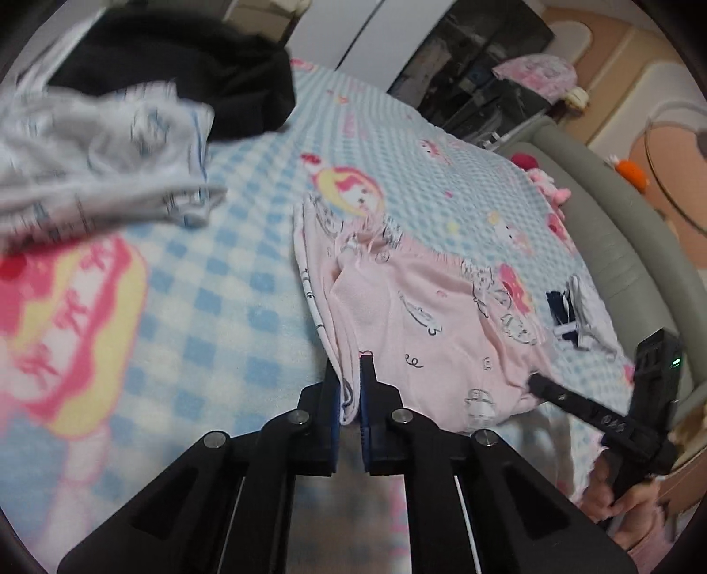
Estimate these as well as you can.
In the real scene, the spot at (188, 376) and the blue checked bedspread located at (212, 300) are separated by five centimetres, point to point.
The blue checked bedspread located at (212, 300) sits fourteen centimetres from the camera.
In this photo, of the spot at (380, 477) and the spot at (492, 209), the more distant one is the spot at (492, 209).
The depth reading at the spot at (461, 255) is thirty-six centimetres.
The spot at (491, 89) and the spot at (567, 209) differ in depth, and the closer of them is the spot at (567, 209).
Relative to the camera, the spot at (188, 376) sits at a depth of eleven centimetres.
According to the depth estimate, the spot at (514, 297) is thirty-nine centimetres from the camera.
